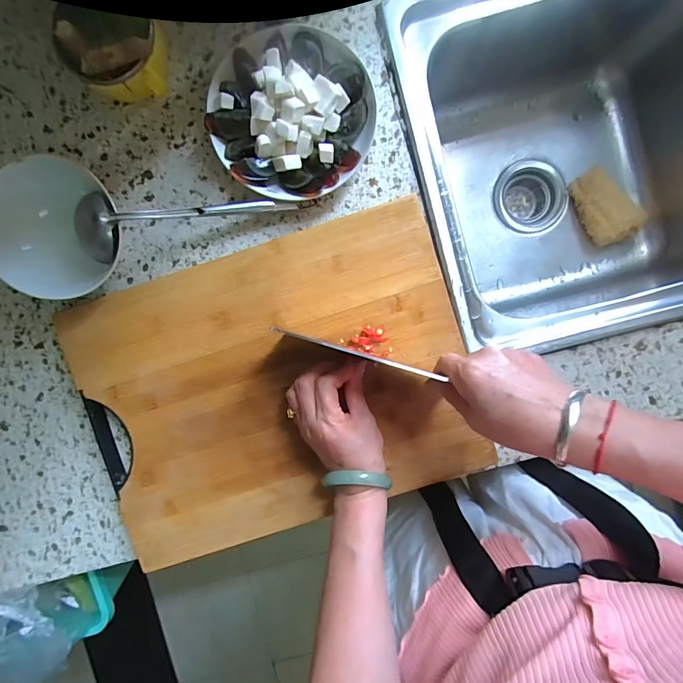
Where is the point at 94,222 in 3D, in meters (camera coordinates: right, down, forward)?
(-0.231, -0.111, 0.392)

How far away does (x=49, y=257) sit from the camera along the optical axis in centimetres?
41.9

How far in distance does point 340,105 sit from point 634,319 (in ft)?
1.245

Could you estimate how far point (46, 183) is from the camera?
397 mm

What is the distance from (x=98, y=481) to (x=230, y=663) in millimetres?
1190

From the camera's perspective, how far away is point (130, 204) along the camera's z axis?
1.481 feet

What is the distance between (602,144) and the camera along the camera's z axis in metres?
0.645

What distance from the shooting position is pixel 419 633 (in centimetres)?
35.9

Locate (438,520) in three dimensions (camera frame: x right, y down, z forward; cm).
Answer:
(10.1, 18.6, 43.6)

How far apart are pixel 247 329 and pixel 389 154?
23.9 centimetres

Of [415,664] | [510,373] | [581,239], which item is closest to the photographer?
[510,373]

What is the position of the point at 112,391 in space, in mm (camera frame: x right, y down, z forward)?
(-238, 52, 437)

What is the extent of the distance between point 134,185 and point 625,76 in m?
0.664

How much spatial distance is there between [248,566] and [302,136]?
1289 mm

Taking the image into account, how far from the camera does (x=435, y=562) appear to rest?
0.405 metres

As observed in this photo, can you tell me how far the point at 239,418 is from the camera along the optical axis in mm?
437

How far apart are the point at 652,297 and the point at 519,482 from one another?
25.9 cm

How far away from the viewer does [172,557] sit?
0.447 m

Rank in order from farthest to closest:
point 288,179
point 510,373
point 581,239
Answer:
point 581,239 → point 288,179 → point 510,373

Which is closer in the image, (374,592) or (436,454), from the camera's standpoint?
(374,592)

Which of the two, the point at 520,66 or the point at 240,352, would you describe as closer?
the point at 240,352

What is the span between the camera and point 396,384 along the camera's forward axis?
1.443ft

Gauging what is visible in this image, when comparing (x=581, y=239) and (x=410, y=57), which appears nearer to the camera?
(x=410, y=57)
